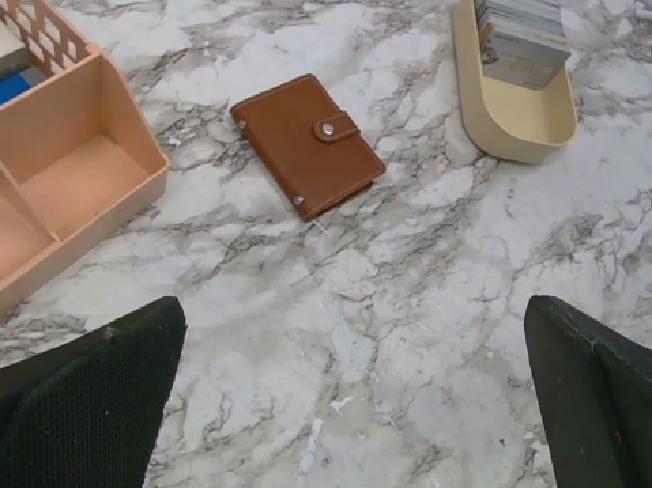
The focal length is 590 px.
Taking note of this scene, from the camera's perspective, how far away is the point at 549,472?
437 millimetres

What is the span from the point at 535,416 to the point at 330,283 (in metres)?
0.193

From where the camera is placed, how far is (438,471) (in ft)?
1.354

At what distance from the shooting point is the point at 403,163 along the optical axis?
1.633 ft

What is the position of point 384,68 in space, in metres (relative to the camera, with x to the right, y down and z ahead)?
(0.054, -0.159, 0.529)

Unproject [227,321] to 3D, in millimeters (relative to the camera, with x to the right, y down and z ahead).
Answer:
(-65, 52, 407)

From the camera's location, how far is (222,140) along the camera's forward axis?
1.489 ft

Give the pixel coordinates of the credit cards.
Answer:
(520, 27)

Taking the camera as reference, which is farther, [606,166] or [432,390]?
[606,166]

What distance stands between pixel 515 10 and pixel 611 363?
507mm

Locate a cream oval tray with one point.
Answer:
(509, 127)

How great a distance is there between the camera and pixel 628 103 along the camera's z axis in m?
0.623

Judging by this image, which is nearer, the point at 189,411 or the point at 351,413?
the point at 189,411

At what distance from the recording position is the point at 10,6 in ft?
1.256

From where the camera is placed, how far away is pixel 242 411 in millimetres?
389

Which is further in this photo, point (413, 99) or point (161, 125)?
point (413, 99)

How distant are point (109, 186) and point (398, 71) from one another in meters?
0.271

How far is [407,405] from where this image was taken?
16.66 inches

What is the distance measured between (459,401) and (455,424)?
1.7 cm
